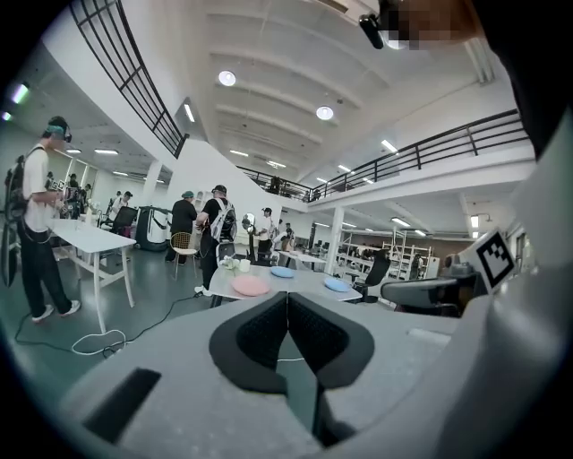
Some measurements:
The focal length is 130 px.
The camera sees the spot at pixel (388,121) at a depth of 302 cm.
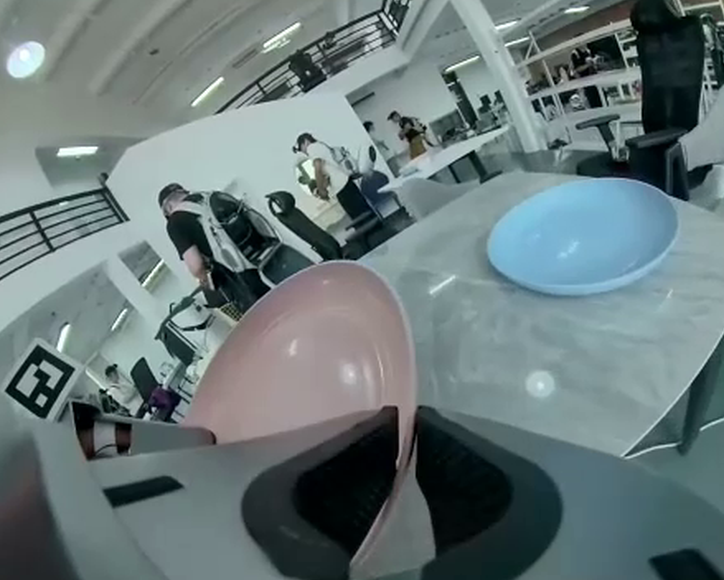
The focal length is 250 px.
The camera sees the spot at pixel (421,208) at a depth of 92 cm.
